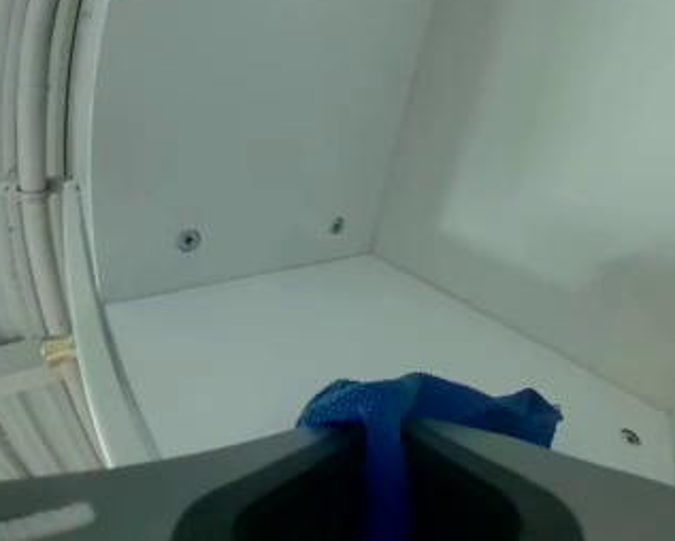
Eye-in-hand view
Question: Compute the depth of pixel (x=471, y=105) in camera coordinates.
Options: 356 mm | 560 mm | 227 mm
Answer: 227 mm

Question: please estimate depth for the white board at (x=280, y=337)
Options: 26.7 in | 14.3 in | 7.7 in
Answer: 7.7 in

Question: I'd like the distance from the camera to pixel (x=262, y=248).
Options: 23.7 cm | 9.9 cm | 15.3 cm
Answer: 23.7 cm

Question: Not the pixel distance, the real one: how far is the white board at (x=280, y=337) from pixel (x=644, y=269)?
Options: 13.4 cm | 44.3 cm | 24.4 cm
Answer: 24.4 cm

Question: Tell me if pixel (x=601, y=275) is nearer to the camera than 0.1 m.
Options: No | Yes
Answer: No

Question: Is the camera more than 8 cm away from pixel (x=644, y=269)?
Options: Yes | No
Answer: Yes

